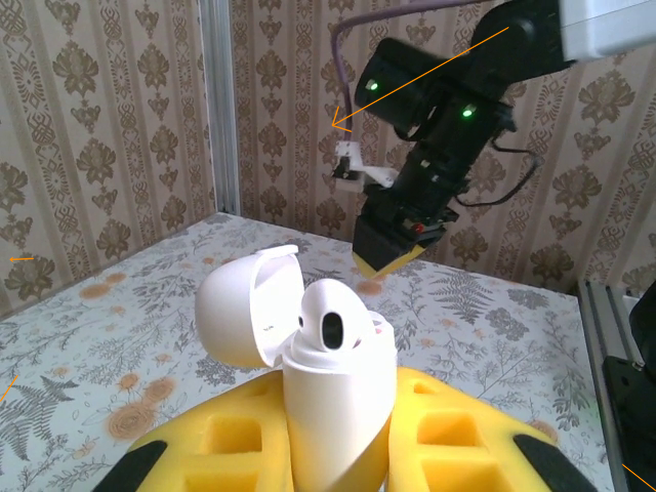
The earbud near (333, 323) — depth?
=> 6.6 cm.
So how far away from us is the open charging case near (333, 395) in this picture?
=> 6.4 cm.
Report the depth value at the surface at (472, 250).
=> 74.0 cm.
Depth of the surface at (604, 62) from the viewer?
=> 55.2 cm.
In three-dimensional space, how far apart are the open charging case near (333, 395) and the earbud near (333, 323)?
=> 1.1 cm.
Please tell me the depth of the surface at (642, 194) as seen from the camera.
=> 59.3 cm.
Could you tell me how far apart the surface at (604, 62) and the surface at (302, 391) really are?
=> 68.1 cm.
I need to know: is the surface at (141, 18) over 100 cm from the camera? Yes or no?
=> No.
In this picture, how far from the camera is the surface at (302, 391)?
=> 6.5 cm.
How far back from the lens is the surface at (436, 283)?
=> 65.1 cm.
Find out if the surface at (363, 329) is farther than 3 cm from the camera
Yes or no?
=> Yes.
